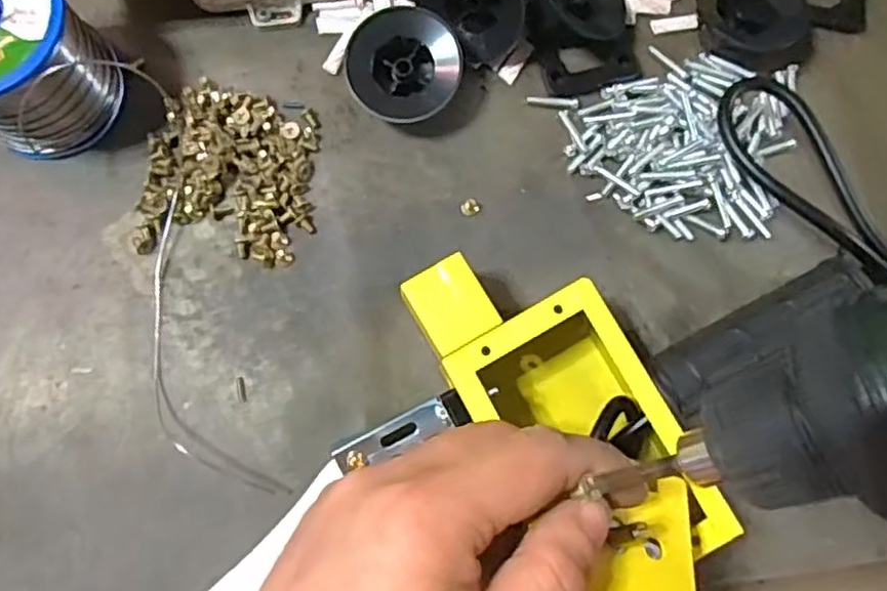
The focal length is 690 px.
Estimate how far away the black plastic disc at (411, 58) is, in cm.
30.1
